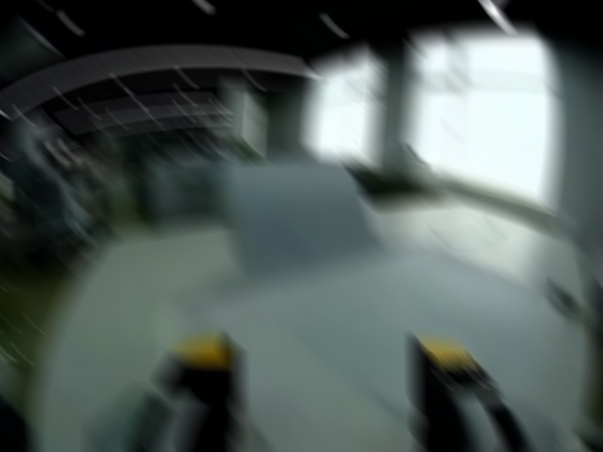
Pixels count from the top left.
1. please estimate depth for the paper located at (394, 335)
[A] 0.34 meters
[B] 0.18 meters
[B] 0.18 meters
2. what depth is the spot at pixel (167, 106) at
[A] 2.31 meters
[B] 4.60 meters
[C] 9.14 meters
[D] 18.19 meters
[B] 4.60 meters
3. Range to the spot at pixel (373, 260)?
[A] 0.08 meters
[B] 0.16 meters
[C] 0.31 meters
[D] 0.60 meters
[C] 0.31 meters
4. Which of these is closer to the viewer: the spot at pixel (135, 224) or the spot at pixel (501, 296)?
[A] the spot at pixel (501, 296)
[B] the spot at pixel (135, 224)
[A] the spot at pixel (501, 296)
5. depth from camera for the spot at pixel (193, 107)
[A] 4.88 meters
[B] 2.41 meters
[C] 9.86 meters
[A] 4.88 meters
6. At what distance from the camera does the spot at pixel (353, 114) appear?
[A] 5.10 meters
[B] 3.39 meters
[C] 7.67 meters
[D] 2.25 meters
[B] 3.39 meters
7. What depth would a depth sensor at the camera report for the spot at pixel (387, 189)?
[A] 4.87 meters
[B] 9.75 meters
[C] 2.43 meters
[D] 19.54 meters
[C] 2.43 meters
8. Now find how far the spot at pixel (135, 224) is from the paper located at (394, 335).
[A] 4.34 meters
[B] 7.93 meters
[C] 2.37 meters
[A] 4.34 meters
